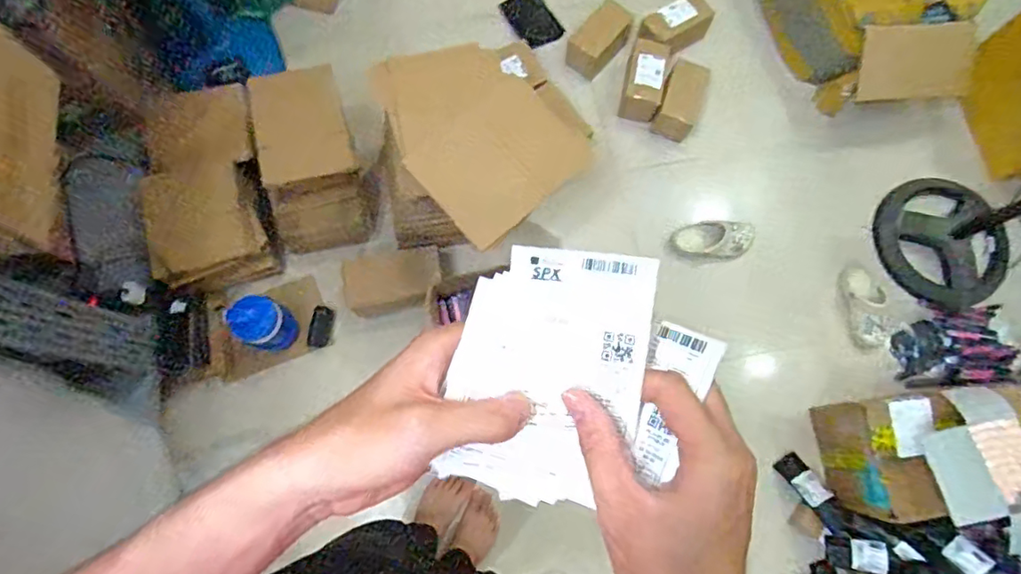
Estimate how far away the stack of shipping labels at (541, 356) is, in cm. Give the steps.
Edges: (566, 249), (527, 504)
Real size: about 13.8 cm
Size in the image = sqrt((566 - 527)^2 + (504 - 249)^2) = 258 px
Focal length: about 570 px
Distance = focal length * real size / size in the image = 570 * 13.8 / 258 = 30.5 cm
